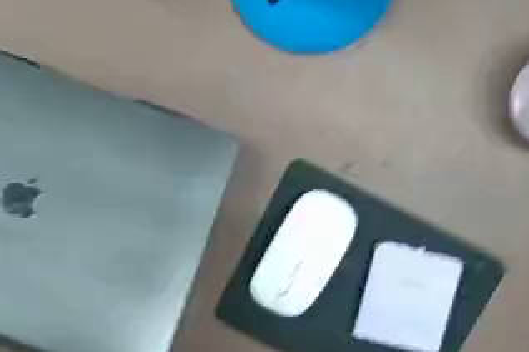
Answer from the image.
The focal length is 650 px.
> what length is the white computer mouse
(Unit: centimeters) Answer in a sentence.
Measured along its longest side, the white computer mouse is about 11.4 cm.
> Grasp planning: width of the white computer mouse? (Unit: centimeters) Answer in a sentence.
To grasp the white computer mouse, the gripper must open about 5.9 cm.
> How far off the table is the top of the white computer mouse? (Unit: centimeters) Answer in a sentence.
Measured up from the table, the highest point of the white computer mouse is at 2.4 cm.
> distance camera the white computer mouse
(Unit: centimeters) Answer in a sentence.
Along the camera's viewing axis, the white computer mouse is 53.6 cm out.
